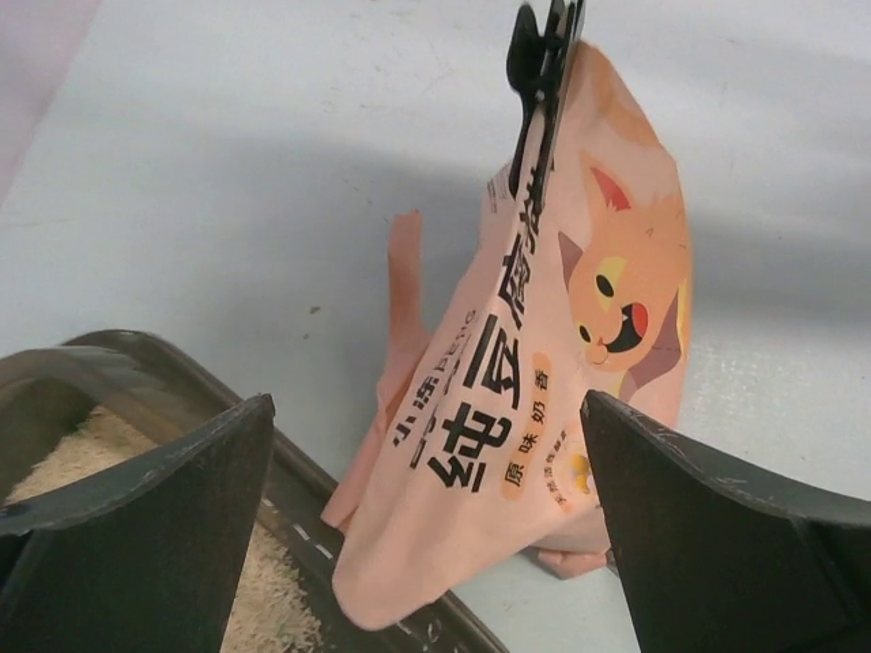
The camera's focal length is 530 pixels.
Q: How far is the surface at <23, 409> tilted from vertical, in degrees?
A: 10 deg
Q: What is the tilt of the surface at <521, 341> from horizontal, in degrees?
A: 54 deg
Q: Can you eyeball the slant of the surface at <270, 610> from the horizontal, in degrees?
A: 2 deg
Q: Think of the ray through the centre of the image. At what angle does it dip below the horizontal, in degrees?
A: 74 deg
